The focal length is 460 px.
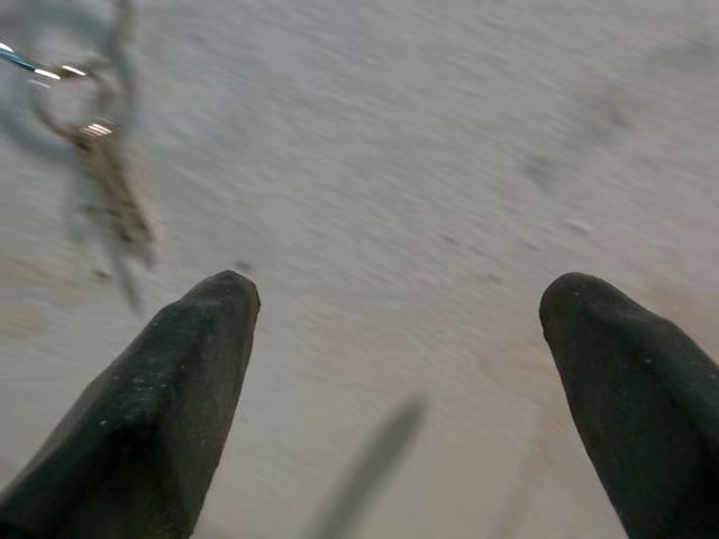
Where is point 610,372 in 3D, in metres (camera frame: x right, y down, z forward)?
(0.041, 0.018, 0.074)

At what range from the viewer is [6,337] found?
0.182m

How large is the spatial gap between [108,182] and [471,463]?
0.178 meters

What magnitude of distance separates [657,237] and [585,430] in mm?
74

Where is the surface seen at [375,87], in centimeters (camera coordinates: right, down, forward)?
(0.4, -4.6, 11.5)

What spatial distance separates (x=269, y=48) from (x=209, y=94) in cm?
2.1

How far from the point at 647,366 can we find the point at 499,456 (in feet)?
0.467

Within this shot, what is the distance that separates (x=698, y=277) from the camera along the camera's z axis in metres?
0.135

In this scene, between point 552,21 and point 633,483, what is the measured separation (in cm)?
9.6

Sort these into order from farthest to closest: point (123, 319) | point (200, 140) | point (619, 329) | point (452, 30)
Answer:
1. point (123, 319)
2. point (200, 140)
3. point (452, 30)
4. point (619, 329)

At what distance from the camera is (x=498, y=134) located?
0.119 metres

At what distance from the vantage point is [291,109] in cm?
12.0

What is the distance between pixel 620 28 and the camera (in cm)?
10.3

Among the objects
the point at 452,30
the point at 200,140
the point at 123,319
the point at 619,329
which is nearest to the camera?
the point at 619,329

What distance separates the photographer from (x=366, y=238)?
5.57 inches

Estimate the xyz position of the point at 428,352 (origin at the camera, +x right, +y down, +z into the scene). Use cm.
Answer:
(2.5, 3.2, 16.5)

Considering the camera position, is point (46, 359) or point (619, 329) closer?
point (619, 329)

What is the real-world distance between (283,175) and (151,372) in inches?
3.18

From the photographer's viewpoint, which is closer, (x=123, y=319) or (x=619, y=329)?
(x=619, y=329)

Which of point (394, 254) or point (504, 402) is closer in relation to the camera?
point (394, 254)

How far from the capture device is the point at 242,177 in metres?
0.133

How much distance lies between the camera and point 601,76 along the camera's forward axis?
0.108 m

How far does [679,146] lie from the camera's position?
0.115 metres
